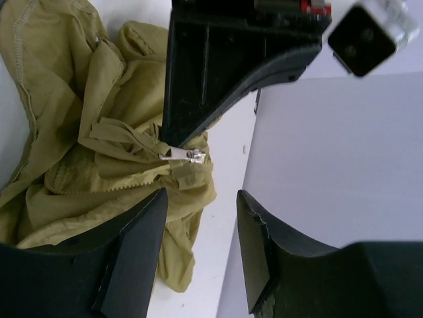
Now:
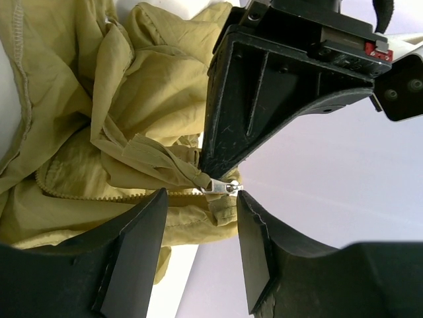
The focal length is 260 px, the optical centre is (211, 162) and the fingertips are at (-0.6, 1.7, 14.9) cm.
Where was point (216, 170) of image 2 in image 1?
[174, 139]
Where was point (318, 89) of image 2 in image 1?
[265, 52]
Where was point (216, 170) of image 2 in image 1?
[174, 139]
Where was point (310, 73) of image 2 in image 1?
[256, 41]
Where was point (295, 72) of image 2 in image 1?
[241, 42]
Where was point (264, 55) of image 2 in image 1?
[205, 29]
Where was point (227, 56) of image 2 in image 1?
[171, 35]
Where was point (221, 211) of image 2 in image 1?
[184, 176]
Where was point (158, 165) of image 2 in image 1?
[121, 140]
